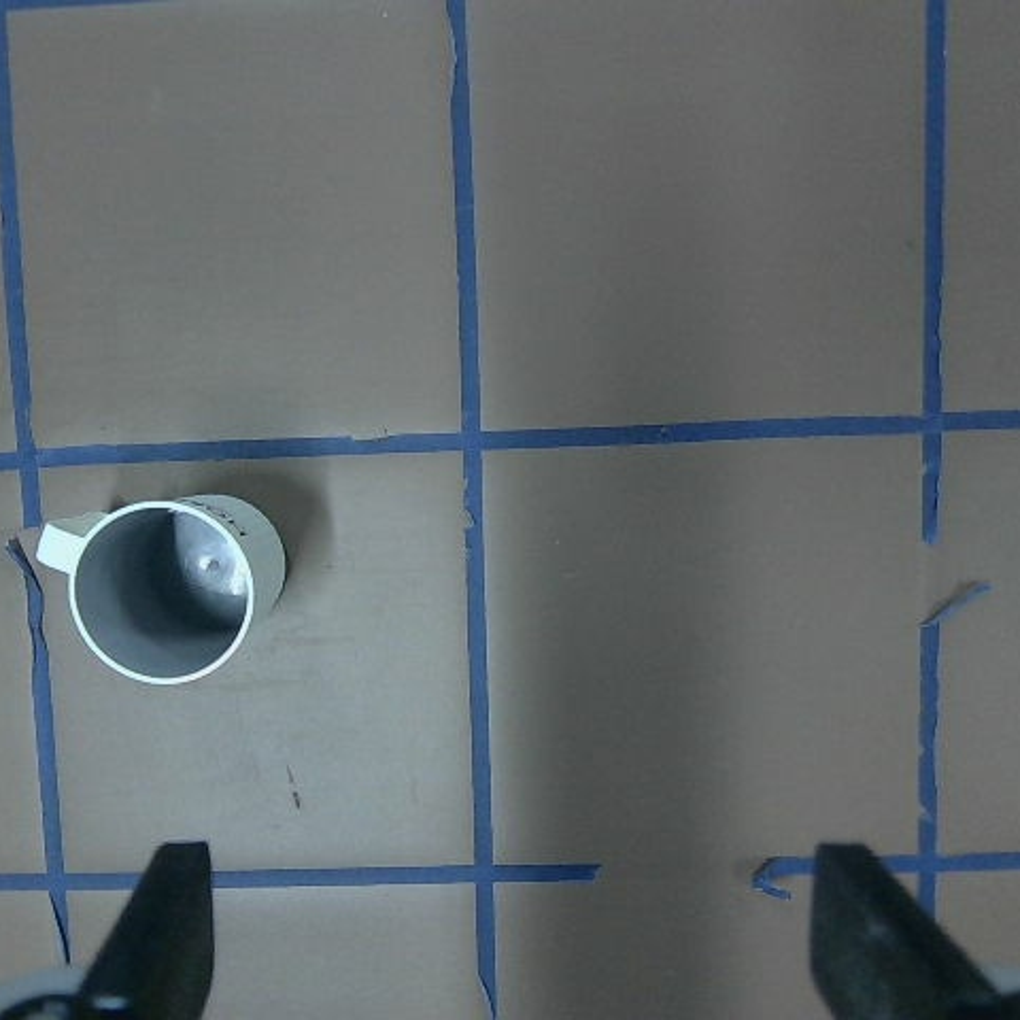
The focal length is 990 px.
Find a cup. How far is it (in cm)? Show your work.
Position in the image: (175, 579)
Opposite edges: (72, 611), (284, 566)
Size in pixels = sqrt((284 - 72)^2 + (611 - 566)^2) = 217 px
True size: about 10.7 cm
Depth = focal length * true size / size in pixels = 990 * 10.7 / 217 = 48.8 cm
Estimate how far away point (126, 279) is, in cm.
52.5
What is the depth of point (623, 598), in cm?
52.9
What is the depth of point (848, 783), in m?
0.533
